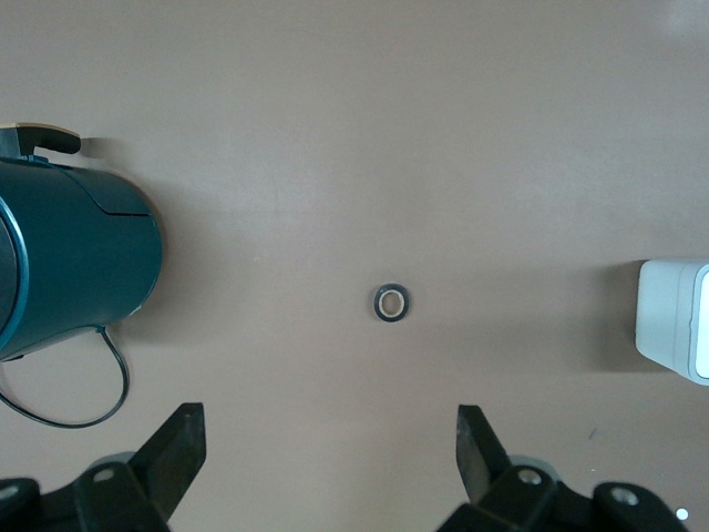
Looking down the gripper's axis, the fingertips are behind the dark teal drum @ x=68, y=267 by 0.275 meters.
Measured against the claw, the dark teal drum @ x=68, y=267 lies left.
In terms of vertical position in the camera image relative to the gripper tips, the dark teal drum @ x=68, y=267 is further up.
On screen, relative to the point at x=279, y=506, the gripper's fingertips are higher.
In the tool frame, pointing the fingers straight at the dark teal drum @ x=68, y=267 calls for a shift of 0.286 meters to the left and 0.041 meters up.
